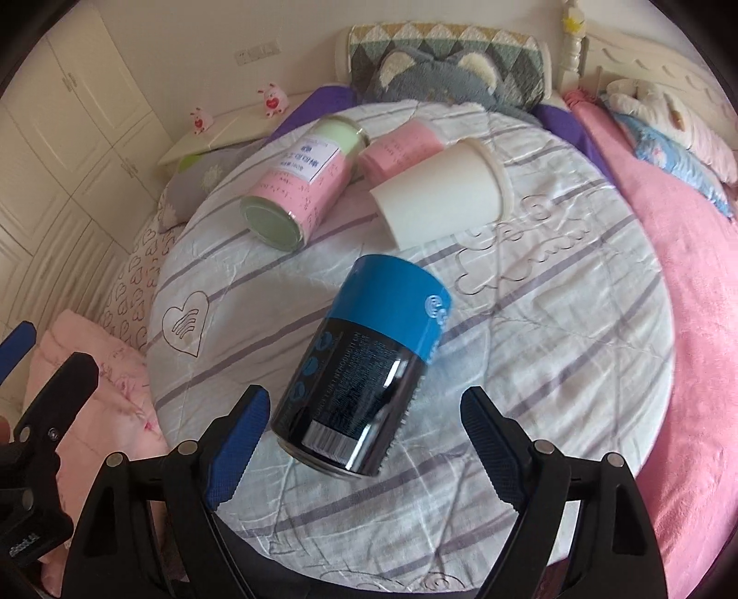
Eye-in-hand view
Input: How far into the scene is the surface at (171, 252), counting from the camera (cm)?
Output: 29 cm
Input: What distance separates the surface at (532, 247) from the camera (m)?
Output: 0.20 m
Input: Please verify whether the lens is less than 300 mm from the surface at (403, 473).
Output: Yes
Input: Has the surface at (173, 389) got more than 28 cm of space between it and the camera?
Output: No
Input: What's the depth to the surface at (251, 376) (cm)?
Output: 19 cm
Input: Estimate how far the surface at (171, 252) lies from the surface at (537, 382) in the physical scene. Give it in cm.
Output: 39 cm
